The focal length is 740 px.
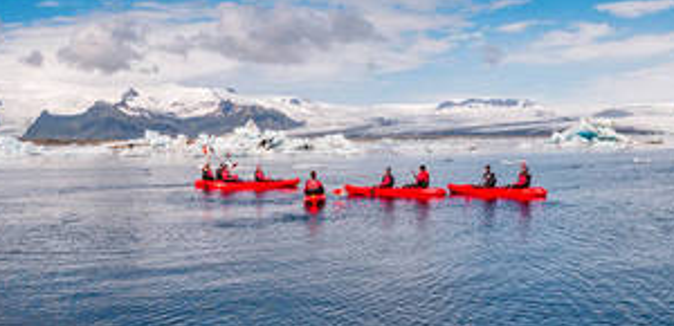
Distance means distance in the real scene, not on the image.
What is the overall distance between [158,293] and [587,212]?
23.0 meters

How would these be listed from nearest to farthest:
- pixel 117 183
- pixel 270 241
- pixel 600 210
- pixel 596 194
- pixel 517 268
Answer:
pixel 517 268
pixel 270 241
pixel 600 210
pixel 596 194
pixel 117 183

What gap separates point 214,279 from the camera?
801 inches

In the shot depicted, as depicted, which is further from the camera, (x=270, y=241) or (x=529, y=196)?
(x=529, y=196)

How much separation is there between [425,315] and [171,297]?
20.8 feet

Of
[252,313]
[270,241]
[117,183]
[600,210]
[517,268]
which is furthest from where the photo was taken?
[117,183]

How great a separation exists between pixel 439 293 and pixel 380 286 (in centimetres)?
162

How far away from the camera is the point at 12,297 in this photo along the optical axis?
18.9 m

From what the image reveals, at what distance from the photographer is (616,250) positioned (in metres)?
23.5

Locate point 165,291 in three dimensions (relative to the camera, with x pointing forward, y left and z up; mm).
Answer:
(19049, 4316, -3239)

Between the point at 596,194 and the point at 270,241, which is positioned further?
the point at 596,194

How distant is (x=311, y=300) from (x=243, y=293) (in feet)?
6.31

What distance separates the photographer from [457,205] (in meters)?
40.0

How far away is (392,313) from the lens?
16118 millimetres

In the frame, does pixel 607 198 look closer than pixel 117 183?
Yes

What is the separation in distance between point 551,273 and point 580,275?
2.74 ft

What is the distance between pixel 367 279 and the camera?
19862mm

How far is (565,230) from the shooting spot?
2902 centimetres

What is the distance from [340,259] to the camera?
23.2 meters

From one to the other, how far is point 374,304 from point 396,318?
1.32 meters

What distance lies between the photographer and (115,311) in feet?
55.7

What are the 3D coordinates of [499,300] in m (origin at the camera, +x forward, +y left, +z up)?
(17.25, -3.85, -3.22)

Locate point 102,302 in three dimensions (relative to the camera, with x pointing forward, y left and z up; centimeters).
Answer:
(1799, 555, -331)
